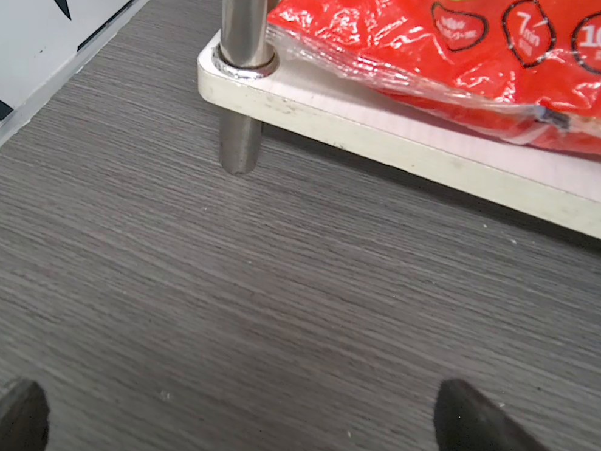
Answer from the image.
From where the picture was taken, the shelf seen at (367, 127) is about 17.0 cm away.
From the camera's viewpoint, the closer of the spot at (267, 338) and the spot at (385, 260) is the spot at (267, 338).
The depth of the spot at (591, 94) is 14.8 cm.
